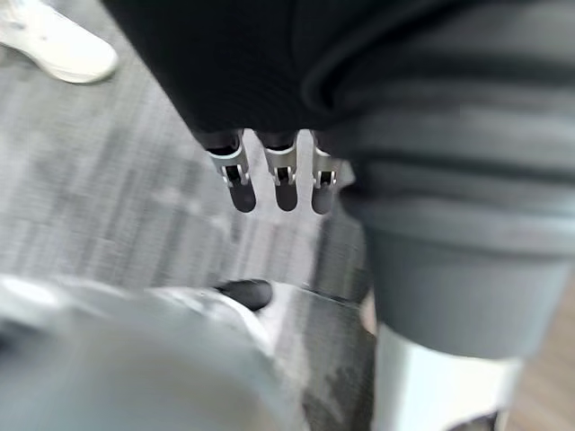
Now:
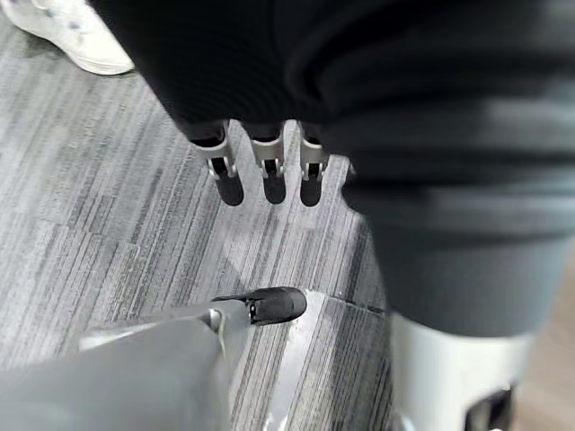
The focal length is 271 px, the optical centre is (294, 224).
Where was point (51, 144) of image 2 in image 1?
[26, 147]
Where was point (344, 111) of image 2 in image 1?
on the gripper
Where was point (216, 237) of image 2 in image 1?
[189, 234]
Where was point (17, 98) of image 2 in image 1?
out of view
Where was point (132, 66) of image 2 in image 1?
[105, 74]
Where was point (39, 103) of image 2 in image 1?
[14, 109]
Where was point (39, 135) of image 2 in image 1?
[15, 139]
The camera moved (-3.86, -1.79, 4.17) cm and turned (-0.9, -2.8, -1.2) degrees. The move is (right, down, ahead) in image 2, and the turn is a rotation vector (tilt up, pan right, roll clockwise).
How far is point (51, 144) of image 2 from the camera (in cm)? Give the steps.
Match in image 1: (26, 147)
Lens distortion: small
Corrected for the turn = (26, 147) rotated by (0.9, 2.8, 1.2) degrees = (51, 141)
Disparity in y = 141 - 144 = -3 px, too small to triangulate
Depth ≈ 48.4 cm
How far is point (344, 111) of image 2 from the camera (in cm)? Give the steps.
Match in image 1: it moves with the camera, so can't triangulate
Depth ≈ 6.3 cm
